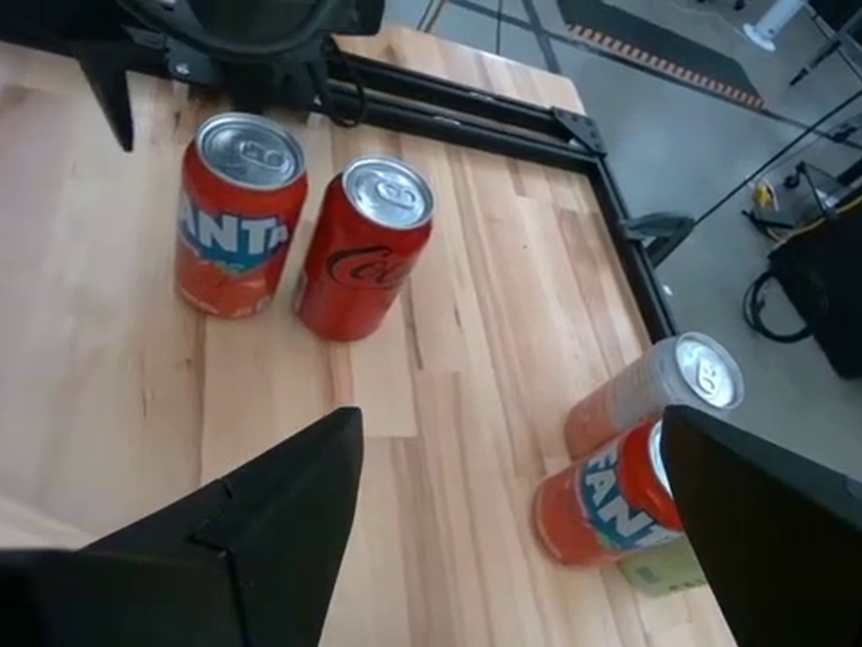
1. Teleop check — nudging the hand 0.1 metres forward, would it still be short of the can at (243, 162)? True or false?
true
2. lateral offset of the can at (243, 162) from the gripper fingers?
About 12.4 centimetres to the left.
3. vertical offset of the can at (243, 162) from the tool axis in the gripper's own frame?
Go 3.1 centimetres up.
